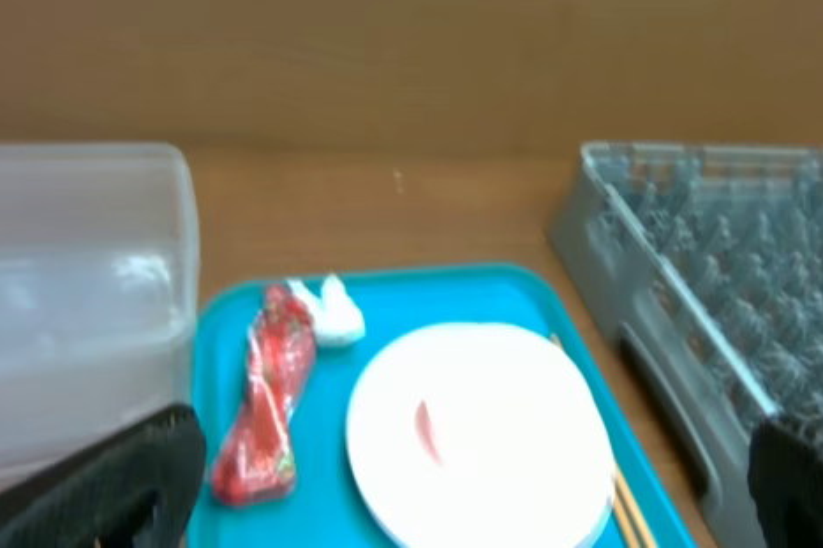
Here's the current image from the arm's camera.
1. Counting everything to the gripper's right as seen by the camera, is the red wrapper one of the things counted?
Options: yes | no
no
2. Would turning the camera left reduce the error in centring the red wrapper?
Options: yes | no
yes
